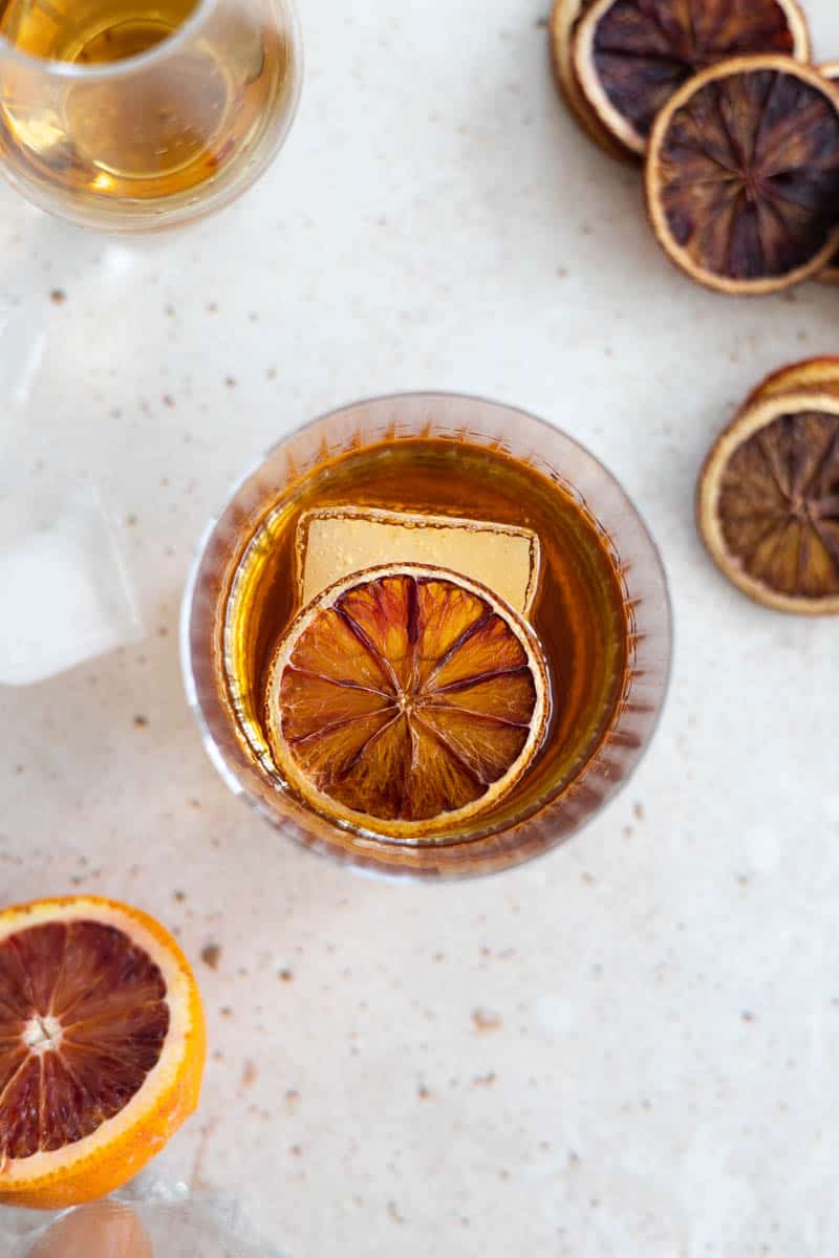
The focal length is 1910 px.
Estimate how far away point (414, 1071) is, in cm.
38.5
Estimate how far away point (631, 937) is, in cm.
38.8
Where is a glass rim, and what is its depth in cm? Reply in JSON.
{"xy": [549, 805], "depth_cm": 34.4}
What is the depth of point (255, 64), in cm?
34.4
